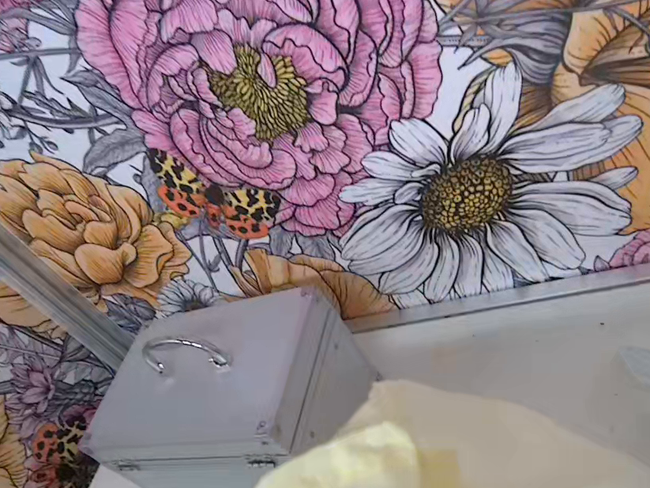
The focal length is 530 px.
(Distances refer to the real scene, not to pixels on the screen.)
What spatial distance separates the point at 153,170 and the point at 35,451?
440mm

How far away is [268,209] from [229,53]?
6.80 inches

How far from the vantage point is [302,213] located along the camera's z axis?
63.6 centimetres

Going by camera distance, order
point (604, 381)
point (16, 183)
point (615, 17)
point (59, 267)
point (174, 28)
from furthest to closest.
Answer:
point (59, 267) > point (16, 183) > point (174, 28) > point (604, 381) > point (615, 17)

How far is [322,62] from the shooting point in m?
0.510

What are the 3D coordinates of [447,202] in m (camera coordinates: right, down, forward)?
(0.134, -0.037, 0.574)

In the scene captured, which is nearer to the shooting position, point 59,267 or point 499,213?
point 499,213

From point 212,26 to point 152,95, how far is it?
109mm

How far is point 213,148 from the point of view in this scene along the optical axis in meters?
0.608

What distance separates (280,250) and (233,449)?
281 millimetres

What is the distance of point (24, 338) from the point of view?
0.809 meters

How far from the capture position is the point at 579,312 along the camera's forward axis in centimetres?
53.9

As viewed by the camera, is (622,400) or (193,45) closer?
(622,400)

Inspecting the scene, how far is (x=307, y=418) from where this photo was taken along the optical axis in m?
0.471

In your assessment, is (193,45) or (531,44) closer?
(531,44)

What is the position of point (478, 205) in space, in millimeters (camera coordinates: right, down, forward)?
(166, -35, 566)

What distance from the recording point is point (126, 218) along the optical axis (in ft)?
2.365

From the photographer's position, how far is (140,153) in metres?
0.641

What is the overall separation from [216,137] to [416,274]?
0.274 metres

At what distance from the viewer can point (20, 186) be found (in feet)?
2.386

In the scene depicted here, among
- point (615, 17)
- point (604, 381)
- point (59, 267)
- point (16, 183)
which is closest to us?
point (615, 17)

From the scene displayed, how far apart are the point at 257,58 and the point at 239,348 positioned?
0.256 m

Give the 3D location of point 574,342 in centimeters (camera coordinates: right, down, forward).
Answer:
(25.7, 9.7, 51.8)
